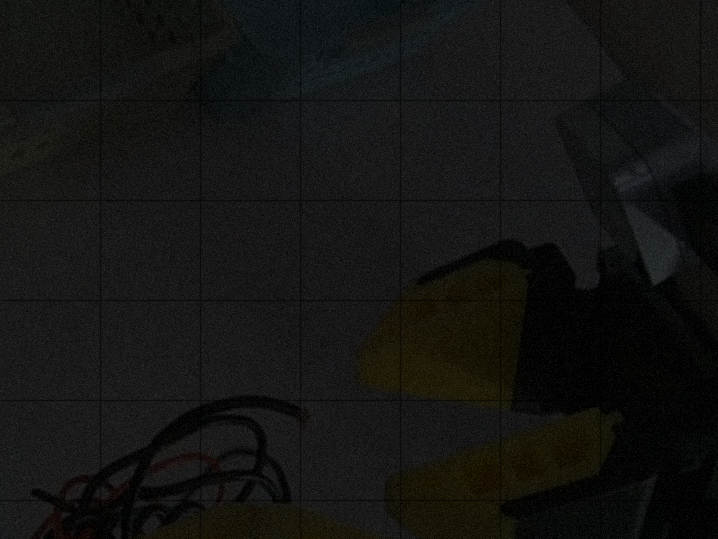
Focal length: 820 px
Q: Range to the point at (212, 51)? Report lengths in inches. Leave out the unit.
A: 16.9
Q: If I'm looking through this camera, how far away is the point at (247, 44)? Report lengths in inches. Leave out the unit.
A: 17.7
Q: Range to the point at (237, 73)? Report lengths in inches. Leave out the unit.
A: 18.6
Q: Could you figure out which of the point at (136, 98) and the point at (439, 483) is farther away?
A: point at (136, 98)
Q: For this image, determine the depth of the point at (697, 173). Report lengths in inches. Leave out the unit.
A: 8.2
